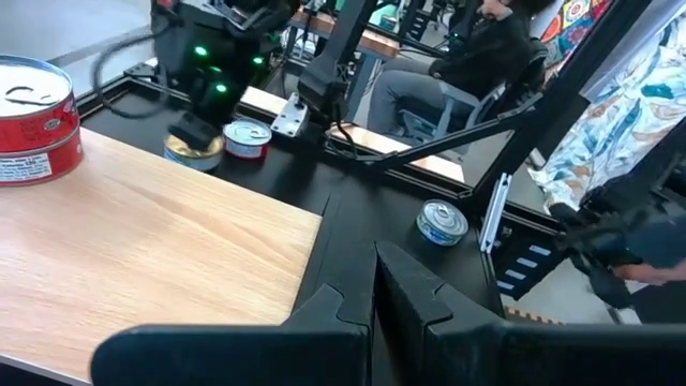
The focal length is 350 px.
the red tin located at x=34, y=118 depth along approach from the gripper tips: 15.3 cm
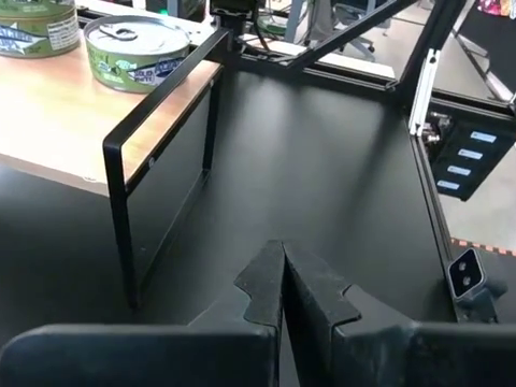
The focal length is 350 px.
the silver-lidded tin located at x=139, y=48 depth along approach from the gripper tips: 19.8 cm
